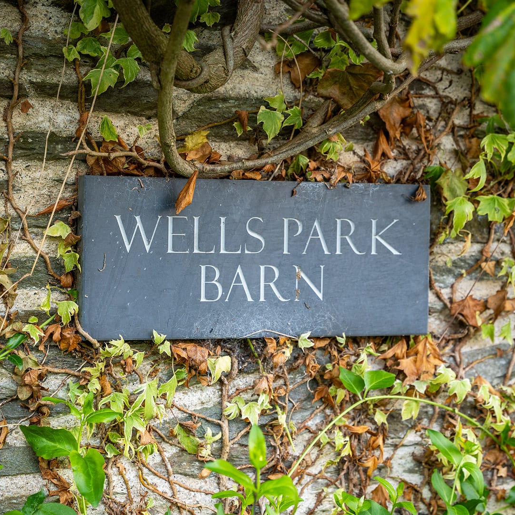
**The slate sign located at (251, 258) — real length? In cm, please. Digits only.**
42.2

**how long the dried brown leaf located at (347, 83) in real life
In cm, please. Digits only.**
8.3

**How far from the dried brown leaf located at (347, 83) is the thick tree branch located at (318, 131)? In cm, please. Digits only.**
7.1

